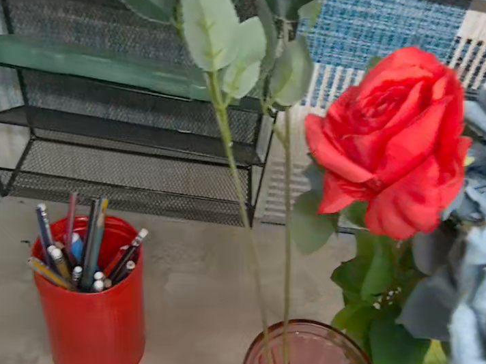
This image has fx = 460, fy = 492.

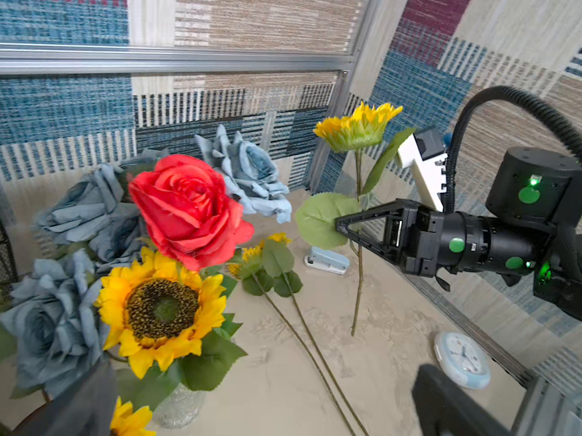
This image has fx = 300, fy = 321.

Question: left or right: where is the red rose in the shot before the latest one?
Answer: Right.

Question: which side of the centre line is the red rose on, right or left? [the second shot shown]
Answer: Left.

